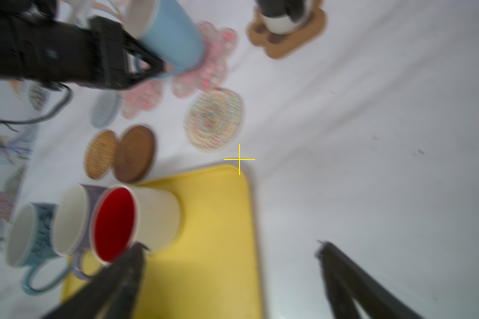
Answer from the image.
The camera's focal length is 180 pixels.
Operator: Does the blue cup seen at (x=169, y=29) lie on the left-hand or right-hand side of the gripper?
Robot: left
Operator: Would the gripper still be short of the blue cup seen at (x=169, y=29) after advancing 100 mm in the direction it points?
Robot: yes
